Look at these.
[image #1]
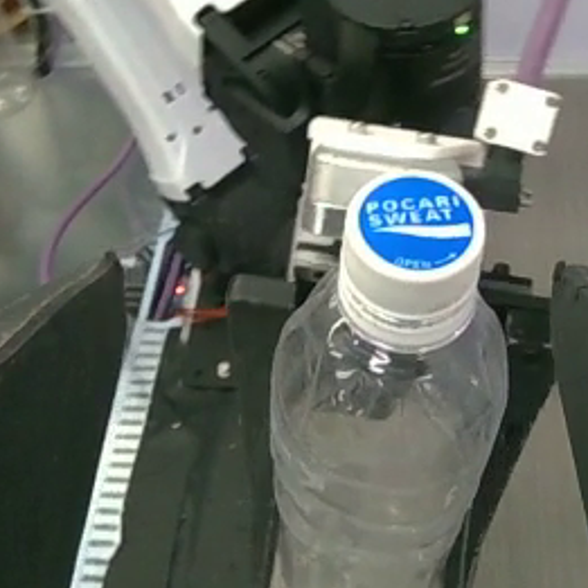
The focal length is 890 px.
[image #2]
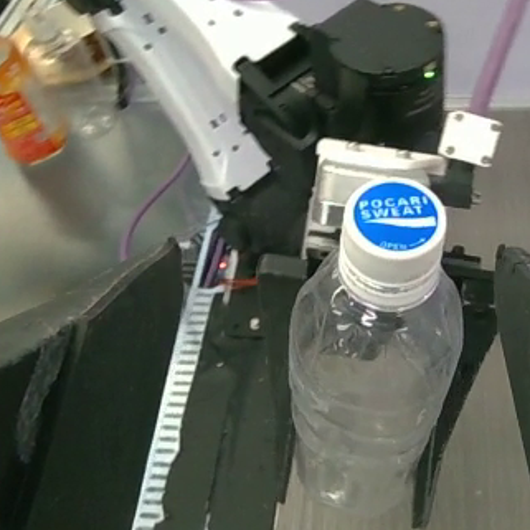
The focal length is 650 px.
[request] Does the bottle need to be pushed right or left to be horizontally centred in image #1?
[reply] left
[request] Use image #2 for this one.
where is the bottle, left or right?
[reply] right
